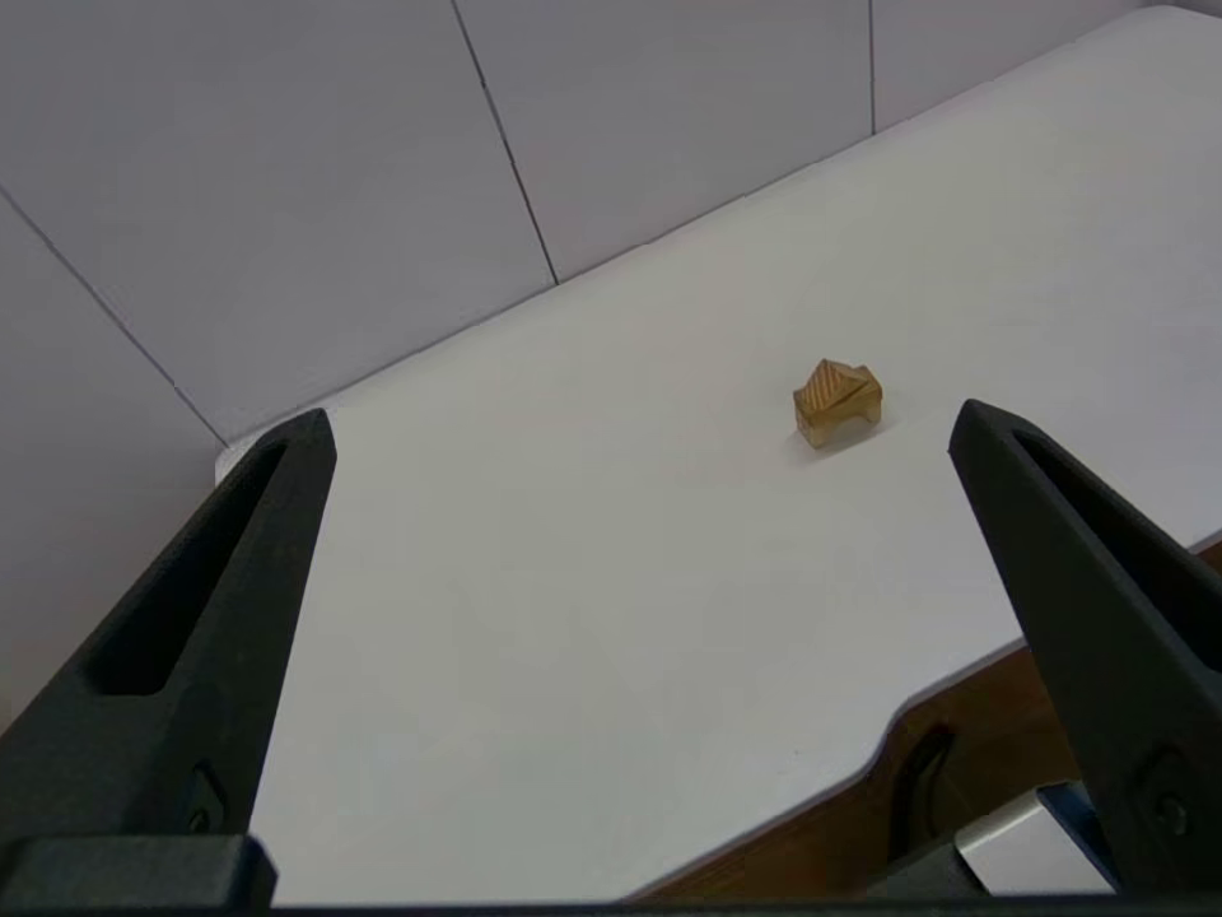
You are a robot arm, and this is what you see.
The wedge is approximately 0.067 m in width.
